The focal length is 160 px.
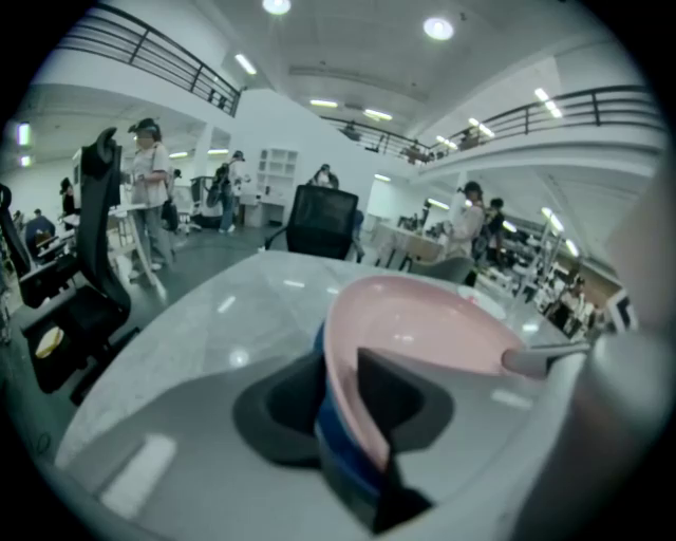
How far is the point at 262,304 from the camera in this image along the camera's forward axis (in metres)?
0.216

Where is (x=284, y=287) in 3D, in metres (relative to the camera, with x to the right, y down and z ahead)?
(-0.093, 0.030, 0.265)

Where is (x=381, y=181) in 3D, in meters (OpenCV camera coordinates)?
(1.655, -3.444, 5.546)

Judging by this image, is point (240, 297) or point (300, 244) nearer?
point (240, 297)

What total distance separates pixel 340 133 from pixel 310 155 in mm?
913

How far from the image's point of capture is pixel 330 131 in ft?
9.872

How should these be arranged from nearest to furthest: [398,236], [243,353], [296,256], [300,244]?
[243,353]
[296,256]
[300,244]
[398,236]

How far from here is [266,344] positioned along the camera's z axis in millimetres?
161

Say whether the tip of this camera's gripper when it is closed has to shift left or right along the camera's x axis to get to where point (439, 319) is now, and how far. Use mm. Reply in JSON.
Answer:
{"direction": "right", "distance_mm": 115}

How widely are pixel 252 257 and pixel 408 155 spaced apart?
640.6cm

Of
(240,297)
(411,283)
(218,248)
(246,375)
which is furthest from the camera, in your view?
(218,248)

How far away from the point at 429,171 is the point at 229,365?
580.7 cm

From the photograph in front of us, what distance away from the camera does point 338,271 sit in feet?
1.209

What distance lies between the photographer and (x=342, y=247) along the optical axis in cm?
114.6

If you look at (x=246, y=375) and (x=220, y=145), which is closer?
(x=246, y=375)

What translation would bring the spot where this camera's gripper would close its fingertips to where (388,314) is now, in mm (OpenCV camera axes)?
(48, -3, 64)

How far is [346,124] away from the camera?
4.187m

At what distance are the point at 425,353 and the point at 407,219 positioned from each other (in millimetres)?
6891

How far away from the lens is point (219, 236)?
246.9 cm

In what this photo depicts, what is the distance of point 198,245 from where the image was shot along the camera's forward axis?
6.475ft

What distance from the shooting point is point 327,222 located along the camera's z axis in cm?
111.6

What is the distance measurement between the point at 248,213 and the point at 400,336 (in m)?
4.008

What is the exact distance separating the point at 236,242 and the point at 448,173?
4.922m

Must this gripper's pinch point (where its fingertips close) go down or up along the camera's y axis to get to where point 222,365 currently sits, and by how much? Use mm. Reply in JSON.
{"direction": "down", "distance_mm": 40}

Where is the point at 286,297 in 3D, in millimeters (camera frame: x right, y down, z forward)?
(-82, 43, 243)

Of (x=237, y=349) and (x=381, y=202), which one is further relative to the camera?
(x=381, y=202)

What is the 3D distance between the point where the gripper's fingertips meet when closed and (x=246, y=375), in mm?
107
